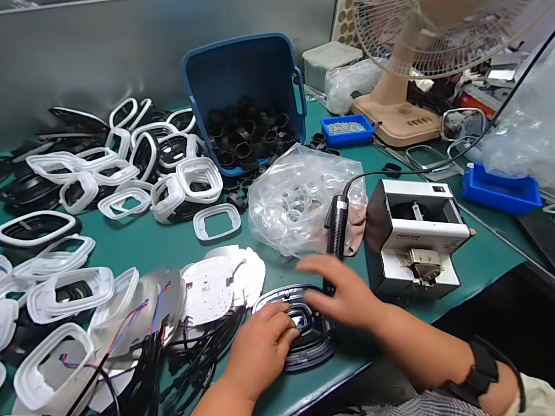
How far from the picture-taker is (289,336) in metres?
0.375

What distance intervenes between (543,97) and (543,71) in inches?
3.19

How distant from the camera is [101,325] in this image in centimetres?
43.7

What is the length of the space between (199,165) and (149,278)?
0.284 metres

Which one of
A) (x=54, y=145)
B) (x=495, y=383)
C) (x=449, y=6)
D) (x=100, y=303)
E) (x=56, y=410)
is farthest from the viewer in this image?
(x=54, y=145)

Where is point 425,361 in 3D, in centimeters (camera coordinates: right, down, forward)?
(20.4, 21.0, 33.0)

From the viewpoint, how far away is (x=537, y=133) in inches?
21.55

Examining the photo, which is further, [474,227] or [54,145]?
[54,145]

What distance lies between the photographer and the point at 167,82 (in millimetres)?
902

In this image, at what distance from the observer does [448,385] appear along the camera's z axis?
0.310 metres

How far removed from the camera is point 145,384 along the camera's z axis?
1.219ft

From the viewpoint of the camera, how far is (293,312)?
43.5 cm

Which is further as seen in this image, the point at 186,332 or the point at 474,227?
the point at 474,227

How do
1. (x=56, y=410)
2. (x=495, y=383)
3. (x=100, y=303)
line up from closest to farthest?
(x=495, y=383)
(x=56, y=410)
(x=100, y=303)

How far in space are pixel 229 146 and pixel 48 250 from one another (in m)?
0.470

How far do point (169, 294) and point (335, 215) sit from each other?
0.357 metres

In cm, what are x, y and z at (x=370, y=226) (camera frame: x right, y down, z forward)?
(20.3, 4.0, 52.5)

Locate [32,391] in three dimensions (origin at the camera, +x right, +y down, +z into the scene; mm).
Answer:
(-378, 284, 370)

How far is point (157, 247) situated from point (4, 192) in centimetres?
41.0

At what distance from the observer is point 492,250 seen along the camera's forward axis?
0.523 m

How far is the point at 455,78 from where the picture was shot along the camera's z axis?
78.9cm

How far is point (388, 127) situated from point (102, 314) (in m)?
0.876

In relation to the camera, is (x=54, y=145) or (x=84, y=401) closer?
(x=84, y=401)
